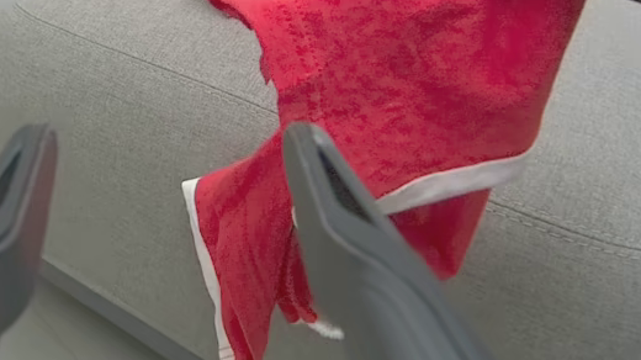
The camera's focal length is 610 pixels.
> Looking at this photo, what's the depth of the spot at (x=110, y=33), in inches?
It's roughly 16.3 in from the lens.
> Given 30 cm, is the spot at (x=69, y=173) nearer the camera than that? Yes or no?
no
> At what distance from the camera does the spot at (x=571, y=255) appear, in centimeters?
It's 34.5 cm away.
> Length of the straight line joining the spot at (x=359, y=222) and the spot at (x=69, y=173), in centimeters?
Approximately 41.2 cm.
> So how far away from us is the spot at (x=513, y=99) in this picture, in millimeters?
Estimated at 212 mm.
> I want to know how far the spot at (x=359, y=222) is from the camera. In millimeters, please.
The depth is 82 mm.
